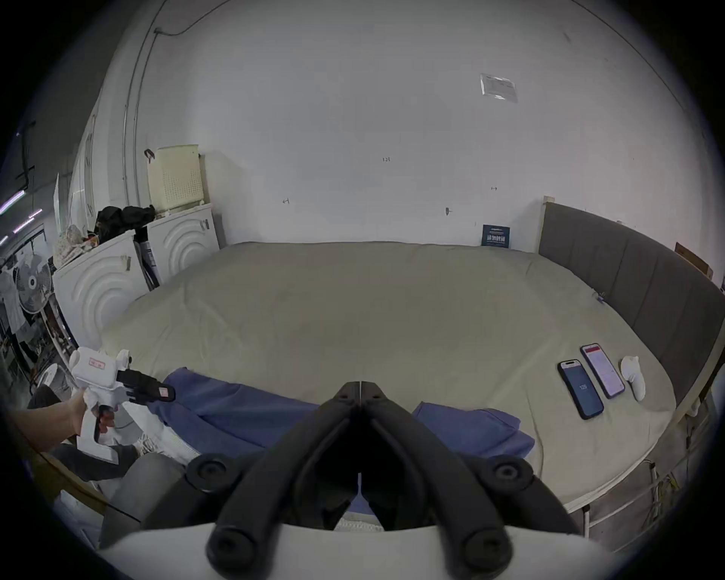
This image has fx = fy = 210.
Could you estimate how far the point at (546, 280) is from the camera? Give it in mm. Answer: Around 628 mm.
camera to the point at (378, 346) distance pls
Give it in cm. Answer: Around 43.4 cm.
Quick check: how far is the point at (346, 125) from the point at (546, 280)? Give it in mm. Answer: Around 1232 mm.
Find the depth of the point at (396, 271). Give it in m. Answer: Around 0.778 m.
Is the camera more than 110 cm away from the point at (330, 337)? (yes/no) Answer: No.
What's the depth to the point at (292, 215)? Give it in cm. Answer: Around 127.1 cm.
